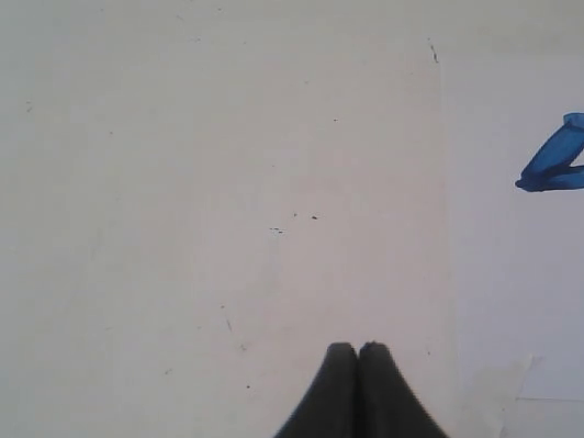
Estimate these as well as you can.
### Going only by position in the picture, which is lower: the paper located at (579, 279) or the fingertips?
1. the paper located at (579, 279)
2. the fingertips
2.

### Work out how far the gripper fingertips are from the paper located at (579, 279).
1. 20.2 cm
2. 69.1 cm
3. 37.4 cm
1.

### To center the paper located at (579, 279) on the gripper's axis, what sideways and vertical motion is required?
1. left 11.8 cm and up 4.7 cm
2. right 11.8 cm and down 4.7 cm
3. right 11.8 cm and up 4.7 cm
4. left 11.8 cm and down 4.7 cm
2.

